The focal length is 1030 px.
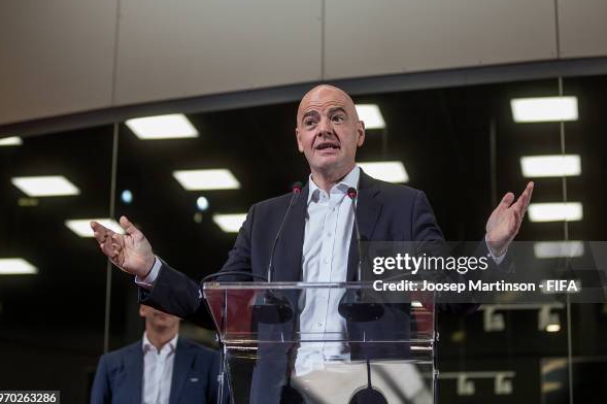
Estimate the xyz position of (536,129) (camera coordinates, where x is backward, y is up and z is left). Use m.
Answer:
(-5.52, 0.39, -1.24)

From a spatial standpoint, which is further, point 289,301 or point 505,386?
point 505,386

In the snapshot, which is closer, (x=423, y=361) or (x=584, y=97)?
(x=423, y=361)

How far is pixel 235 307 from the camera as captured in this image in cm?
263

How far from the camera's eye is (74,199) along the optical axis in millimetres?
5840

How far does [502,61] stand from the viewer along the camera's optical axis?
18.5ft

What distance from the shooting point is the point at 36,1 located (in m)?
6.05

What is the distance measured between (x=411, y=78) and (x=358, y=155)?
0.56 m

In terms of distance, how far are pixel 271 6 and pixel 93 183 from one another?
142cm

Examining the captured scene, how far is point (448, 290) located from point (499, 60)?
272 cm

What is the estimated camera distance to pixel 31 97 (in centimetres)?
600

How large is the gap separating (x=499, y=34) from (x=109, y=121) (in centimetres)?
226

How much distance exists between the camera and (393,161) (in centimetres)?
557

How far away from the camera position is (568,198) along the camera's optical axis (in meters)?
5.41

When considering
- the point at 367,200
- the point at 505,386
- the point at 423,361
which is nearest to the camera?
the point at 423,361

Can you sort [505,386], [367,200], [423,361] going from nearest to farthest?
[423,361], [367,200], [505,386]

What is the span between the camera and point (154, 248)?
5.60 meters

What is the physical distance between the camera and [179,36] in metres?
5.90

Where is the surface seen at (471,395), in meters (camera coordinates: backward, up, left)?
(-5.15, -0.96, -0.84)

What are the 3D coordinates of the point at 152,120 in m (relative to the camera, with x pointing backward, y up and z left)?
(-5.91, 0.47, 0.87)

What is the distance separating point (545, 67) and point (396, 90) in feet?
2.69

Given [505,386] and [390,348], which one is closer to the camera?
[390,348]

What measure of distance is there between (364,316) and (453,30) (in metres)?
3.43
